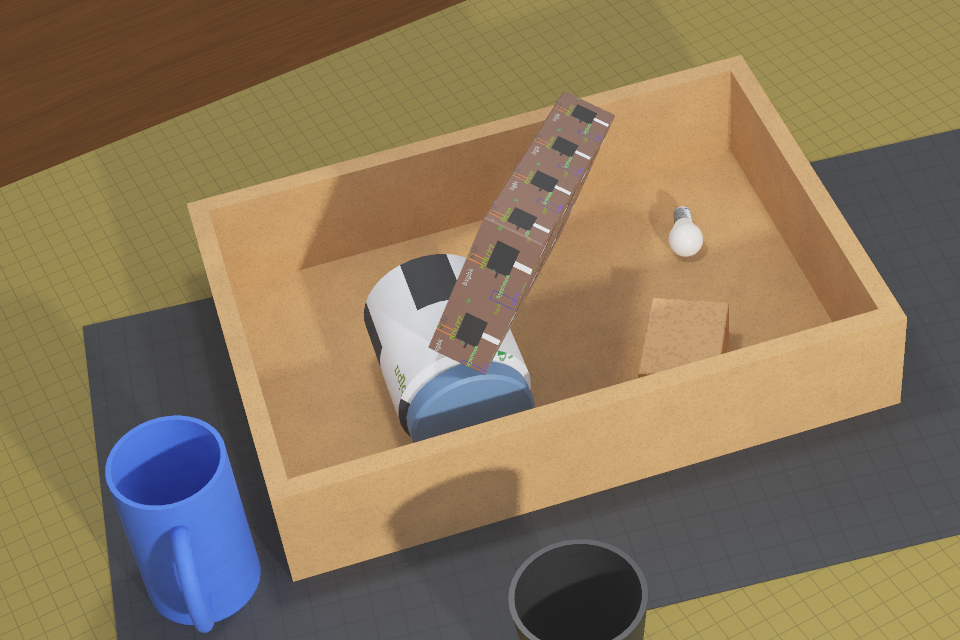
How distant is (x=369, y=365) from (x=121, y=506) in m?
0.236

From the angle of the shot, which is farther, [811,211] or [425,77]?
[425,77]

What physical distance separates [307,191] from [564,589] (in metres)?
0.363

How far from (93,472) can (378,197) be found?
0.843 feet

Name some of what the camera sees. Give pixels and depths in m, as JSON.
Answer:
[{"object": "box", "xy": [520, 233], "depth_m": 1.089}, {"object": "mug", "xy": [188, 530], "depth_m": 1.080}]

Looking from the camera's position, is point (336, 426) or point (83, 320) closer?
point (336, 426)

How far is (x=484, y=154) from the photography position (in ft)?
4.297

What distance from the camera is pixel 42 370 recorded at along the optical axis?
51.13 inches

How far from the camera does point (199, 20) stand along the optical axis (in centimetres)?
257.1

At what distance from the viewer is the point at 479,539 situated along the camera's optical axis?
3.829 feet

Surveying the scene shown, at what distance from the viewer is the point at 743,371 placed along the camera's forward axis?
3.754 ft

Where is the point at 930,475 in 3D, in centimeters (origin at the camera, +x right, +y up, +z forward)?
(26.4, -9.1, 116.7)

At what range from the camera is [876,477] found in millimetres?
1170

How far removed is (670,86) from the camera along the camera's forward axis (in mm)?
1315

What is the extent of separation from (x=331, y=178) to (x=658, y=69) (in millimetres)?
291

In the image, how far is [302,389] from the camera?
1259 millimetres

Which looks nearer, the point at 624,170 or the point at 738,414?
the point at 738,414

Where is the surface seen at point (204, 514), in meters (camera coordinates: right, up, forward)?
(-0.150, -0.106, 1.082)
